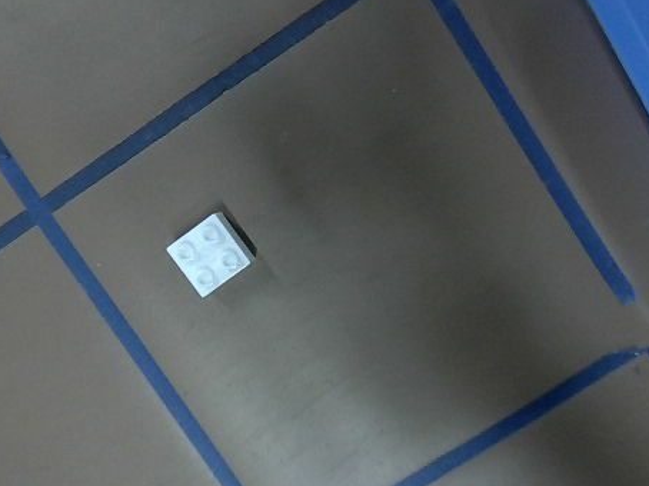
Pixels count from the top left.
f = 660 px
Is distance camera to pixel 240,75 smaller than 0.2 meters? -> no
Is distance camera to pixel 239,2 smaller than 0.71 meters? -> yes
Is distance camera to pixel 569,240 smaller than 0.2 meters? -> no
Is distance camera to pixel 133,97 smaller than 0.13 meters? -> no
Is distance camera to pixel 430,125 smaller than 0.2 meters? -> no
